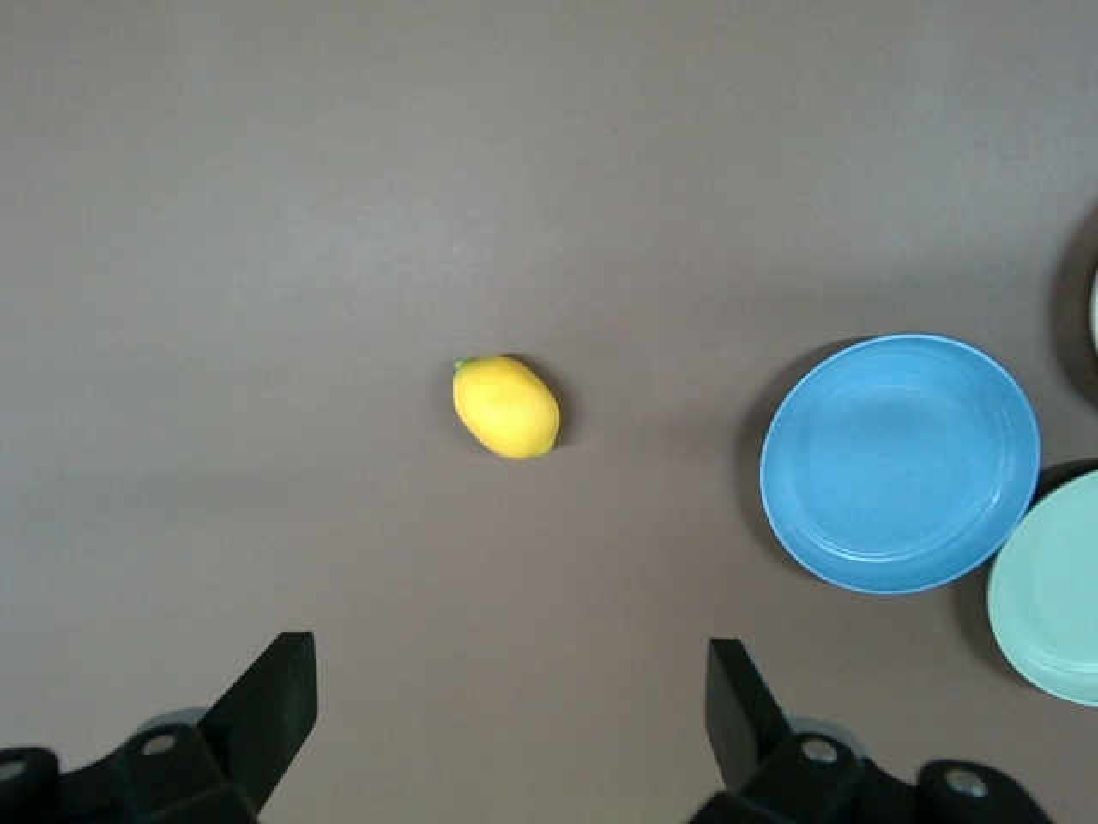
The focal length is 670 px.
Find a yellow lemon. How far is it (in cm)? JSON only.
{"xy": [508, 407], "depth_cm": 46.2}
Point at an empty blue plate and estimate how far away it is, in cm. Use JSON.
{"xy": [899, 466], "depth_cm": 49.7}
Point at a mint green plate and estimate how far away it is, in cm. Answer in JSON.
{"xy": [1057, 593], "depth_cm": 50.3}
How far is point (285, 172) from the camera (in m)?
0.49
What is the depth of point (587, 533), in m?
0.54
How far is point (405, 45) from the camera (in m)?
0.47
